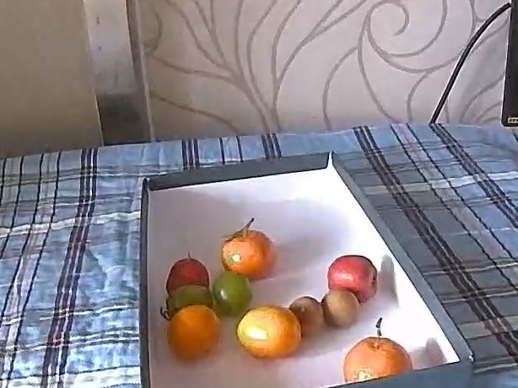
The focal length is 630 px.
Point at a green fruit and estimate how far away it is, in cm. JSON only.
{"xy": [230, 287], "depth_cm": 41.6}
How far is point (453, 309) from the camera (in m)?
0.435
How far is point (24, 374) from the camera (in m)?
0.378
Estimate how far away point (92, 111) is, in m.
0.697
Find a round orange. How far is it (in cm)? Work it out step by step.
Position in the image: (192, 328)
Opposite edges: (193, 304), (193, 359)
Apparent size = 359 − 304 = 55 px
Physical size ≈ 3.4 cm
Distance = focal length × physical size / apparent size = 630 × 3.4 / 55 = 38.9 cm
